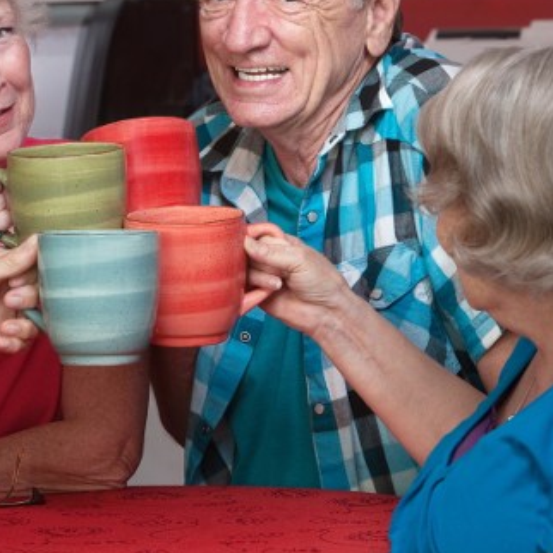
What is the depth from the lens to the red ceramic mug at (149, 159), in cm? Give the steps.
Edge pixels: (82, 139), (197, 139)
Physical size across the view ≈ 8.6 cm
Size in the image = 197 − 82 = 115 px
Focal length ≈ 2360 px
Distance from the camera = focal length × physical size ÷ size in the image = 2360 × 8.6 ÷ 115 = 176.5 cm
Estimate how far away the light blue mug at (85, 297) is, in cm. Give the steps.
Edge pixels: (93, 229), (93, 366)
Physical size across the view ≈ 9.1 cm
Size in the image = 366 − 229 = 137 px
Distance from the camera = focal length × physical size ÷ size in the image = 2360 × 9.1 ÷ 137 = 156.8 cm
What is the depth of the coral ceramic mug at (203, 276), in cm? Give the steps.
Edge pixels: (194, 205), (194, 347)
Physical size across the view ≈ 9.8 cm
Size in the image = 347 − 205 = 142 px
Distance from the camera = focal length × physical size ÷ size in the image = 2360 × 9.8 ÷ 142 = 162.9 cm
